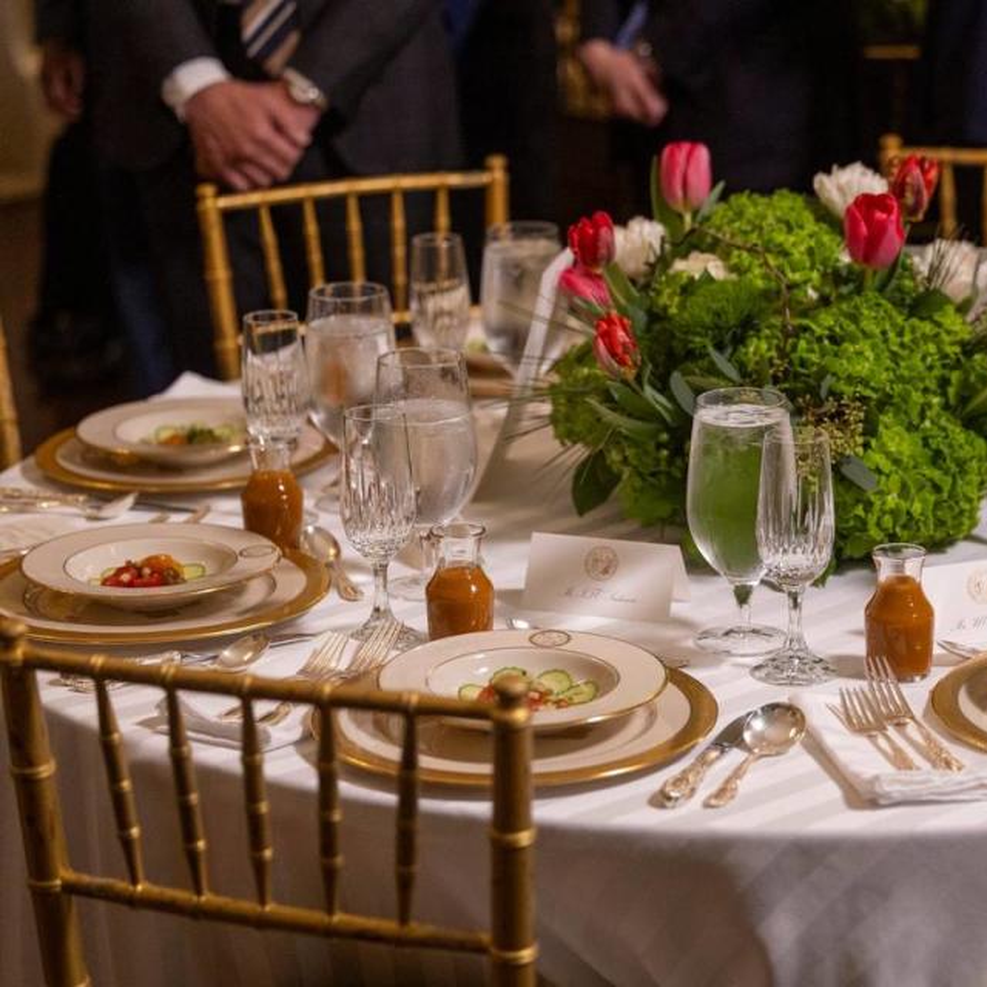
Input: The point at [144, 455] or the white cloth napkin at [895, 781], farther from camera? Answer in a sentence.
Output: When the point at [144, 455] and the white cloth napkin at [895, 781] are compared by camera distance, the farther is the point at [144, 455].
Input: Depth to the crystal stemware at [794, 540], please. (Unit: meters) Answer in a sentence.
Output: Judging by eye, the crystal stemware at [794, 540] is 2.28 meters from the camera.
Input: What's the camera depth reading for the wine glass at [731, 501] in meters? Answer in a sentence.
Output: Relative to the camera, the wine glass at [731, 501] sits at a depth of 2.33 meters.
Input: depth of the point at [360, 461]
(Unit: meters) Answer in a sentence.
Output: Looking through the camera, the point at [360, 461] is about 2.37 meters away.
Input: If I'm looking through this camera, how far away is the point at [841, 366] in meters? Answer in a sentence.
Output: Seen from the camera, the point at [841, 366] lies at a depth of 2.48 meters.
Input: The white cloth napkin at [895, 781] to the crystal stemware at [794, 540], how far in meters? Answer in a sentence.
Output: The segment joining the white cloth napkin at [895, 781] and the crystal stemware at [794, 540] has a length of 0.26 meters.
Input: Depth estimate for the point at [915, 506], please. (Unit: meters) Answer in a sentence.
Output: From where the picture was taken, the point at [915, 506] is about 2.48 meters away.
Input: What distance is there between the point at [360, 461] and the wine glass at [731, 501] in meters? Reply in plain English.
Output: Straight-line distance, the point at [360, 461] to the wine glass at [731, 501]: 0.31 meters.
